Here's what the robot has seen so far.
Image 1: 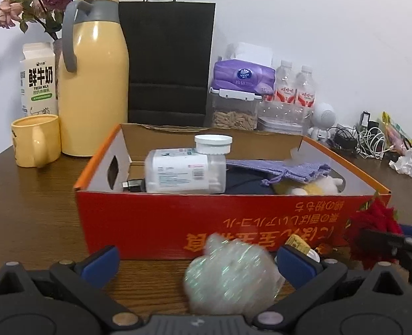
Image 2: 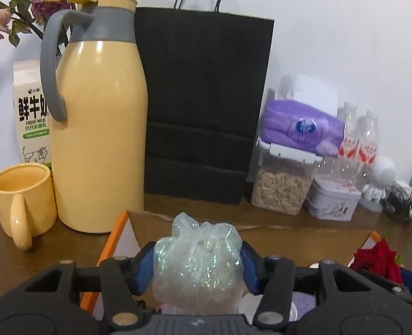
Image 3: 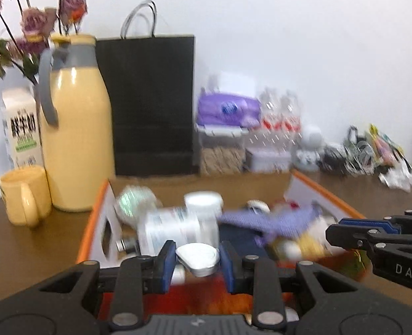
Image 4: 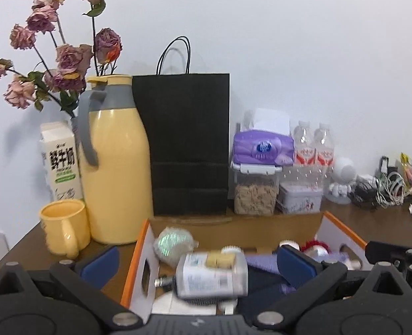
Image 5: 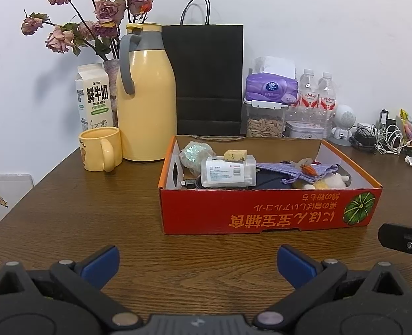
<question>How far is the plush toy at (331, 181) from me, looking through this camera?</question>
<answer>~38 cm</answer>
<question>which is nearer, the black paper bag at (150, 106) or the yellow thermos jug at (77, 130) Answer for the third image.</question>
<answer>the yellow thermos jug</answer>
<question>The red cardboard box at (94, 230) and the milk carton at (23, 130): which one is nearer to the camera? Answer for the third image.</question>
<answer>the red cardboard box</answer>
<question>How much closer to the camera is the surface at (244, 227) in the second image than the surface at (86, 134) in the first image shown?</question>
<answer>13 cm</answer>
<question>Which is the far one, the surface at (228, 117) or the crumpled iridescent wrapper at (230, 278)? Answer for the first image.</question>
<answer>the surface at (228, 117)</answer>
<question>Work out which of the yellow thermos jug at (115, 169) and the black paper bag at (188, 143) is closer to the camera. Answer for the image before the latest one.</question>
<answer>the yellow thermos jug</answer>
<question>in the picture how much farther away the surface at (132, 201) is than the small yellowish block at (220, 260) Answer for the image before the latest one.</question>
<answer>~17 cm</answer>
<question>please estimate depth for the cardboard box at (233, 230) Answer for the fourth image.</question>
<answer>~41 cm</answer>
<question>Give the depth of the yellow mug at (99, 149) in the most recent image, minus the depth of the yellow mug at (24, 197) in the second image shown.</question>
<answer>24 cm</answer>
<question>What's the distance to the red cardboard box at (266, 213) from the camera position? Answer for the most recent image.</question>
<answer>~30 cm</answer>
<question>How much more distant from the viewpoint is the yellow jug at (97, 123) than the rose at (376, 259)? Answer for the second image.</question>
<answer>~11 cm</answer>
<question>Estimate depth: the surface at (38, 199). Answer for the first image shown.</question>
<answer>~27 cm</answer>
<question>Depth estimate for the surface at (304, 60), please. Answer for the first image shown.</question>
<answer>~64 cm</answer>
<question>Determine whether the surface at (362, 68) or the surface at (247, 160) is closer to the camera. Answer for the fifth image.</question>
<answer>the surface at (247, 160)</answer>
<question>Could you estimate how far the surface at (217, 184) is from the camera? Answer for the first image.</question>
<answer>~26 cm</answer>
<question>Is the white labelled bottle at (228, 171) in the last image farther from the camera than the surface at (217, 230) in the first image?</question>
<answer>yes</answer>
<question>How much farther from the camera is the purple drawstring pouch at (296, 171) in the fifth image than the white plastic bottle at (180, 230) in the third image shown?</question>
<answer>12 cm</answer>
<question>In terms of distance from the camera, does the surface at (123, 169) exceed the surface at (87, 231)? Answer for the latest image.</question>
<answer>yes</answer>
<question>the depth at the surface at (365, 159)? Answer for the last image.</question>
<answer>~62 cm</answer>
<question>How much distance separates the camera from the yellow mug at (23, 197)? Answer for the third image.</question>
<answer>~30 cm</answer>
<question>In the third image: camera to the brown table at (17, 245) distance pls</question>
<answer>~28 cm</answer>
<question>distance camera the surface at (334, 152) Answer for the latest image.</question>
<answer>~45 cm</answer>
